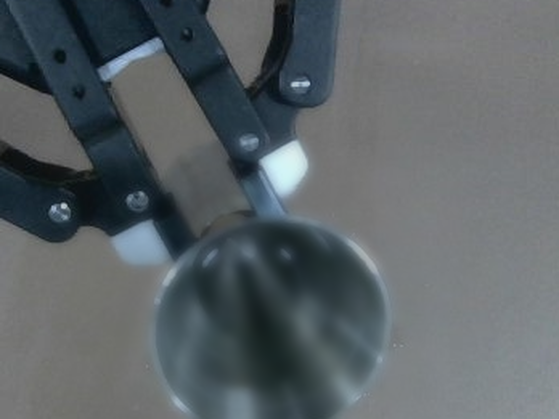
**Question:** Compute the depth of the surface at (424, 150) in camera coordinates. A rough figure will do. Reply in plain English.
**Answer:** 40 cm, roughly.

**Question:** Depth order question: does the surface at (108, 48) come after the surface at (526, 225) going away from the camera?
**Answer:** No.

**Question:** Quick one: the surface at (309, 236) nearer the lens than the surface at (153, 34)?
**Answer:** Yes.

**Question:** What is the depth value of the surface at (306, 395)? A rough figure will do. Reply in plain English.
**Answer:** Maybe 16 cm.

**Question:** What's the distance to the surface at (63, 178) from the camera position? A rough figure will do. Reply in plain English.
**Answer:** 19 cm or so.

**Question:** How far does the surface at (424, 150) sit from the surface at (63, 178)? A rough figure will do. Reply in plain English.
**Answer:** Estimated: 25 cm.

